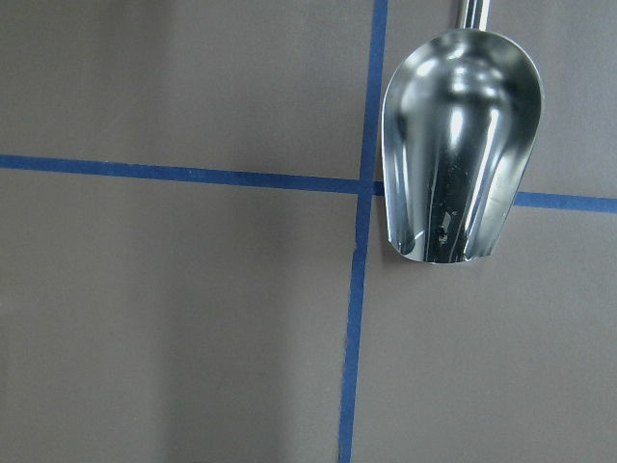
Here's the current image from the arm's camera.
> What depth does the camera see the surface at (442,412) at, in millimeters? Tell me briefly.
It's roughly 316 mm from the lens.
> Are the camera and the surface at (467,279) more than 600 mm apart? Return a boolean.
False
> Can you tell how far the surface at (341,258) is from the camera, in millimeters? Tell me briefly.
318 mm.
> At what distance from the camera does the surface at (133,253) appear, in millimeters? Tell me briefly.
About 324 mm.
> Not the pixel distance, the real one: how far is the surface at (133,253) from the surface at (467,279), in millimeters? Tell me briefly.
About 240 mm.
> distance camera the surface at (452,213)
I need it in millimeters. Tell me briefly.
Its depth is about 294 mm.
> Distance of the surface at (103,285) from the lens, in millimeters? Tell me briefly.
325 mm or so.
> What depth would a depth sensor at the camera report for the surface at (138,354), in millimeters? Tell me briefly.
It's about 324 mm away.
